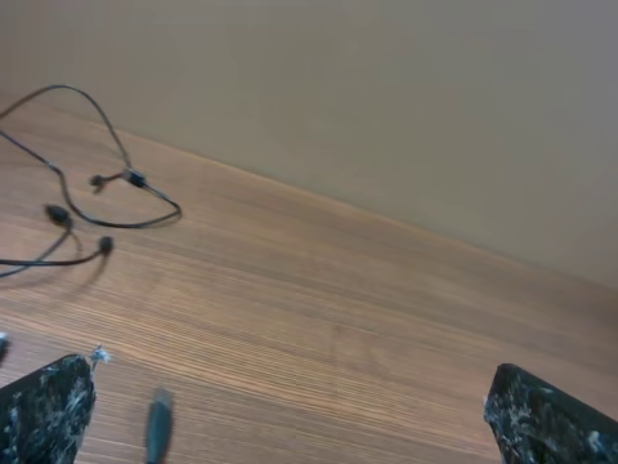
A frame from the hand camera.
pixel 68,152 distance to camera - 48.8 cm
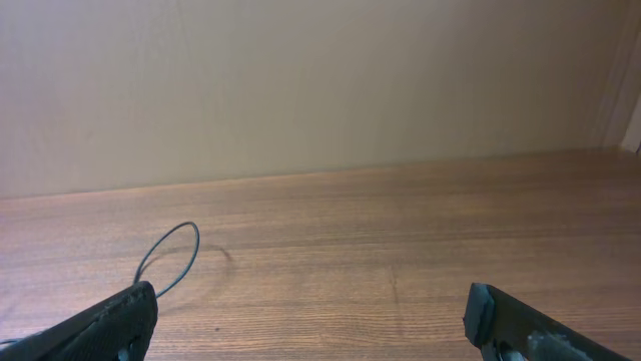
pixel 275,79 distance to camera - 57.1 cm
